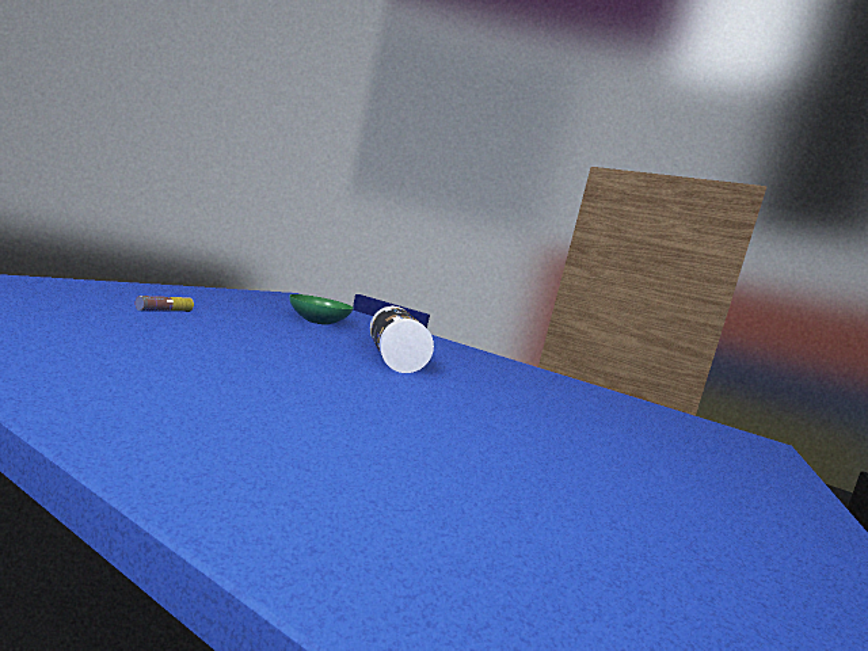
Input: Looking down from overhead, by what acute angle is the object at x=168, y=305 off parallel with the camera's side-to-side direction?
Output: 62 degrees.
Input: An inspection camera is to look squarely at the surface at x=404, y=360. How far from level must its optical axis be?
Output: 0 degrees.
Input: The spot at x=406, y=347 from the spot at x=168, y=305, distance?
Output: 0.30 meters.
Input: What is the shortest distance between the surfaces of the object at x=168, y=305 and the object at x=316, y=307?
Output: 0.14 meters.
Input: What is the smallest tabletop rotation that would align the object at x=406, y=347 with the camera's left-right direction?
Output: 76 degrees.
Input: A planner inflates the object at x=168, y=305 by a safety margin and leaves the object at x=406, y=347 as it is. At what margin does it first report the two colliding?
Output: 0.23 meters.
